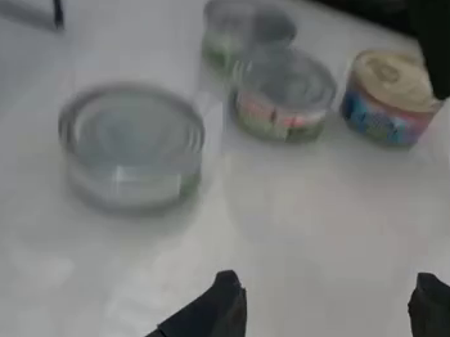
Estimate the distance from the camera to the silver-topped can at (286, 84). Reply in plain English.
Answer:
The range from the camera to the silver-topped can at (286, 84) is 0.324 meters.
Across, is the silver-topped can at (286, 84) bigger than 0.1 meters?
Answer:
No
